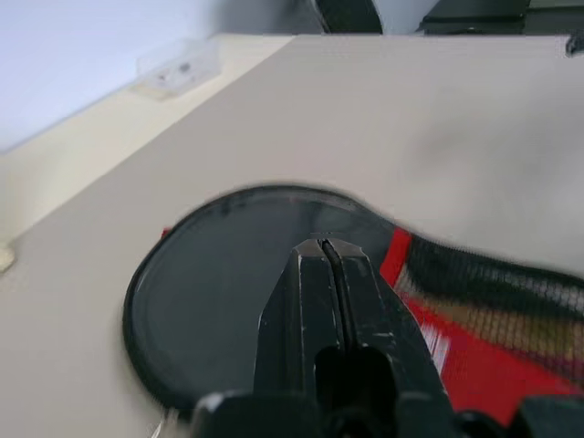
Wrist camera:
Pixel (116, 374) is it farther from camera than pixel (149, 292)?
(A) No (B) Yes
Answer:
A
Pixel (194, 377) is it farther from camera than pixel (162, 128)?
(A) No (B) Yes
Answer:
A
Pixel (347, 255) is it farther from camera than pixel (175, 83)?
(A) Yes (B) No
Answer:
B
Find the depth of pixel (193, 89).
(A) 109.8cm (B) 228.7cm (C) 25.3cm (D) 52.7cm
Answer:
D
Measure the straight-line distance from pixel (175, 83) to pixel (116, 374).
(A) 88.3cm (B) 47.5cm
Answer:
B
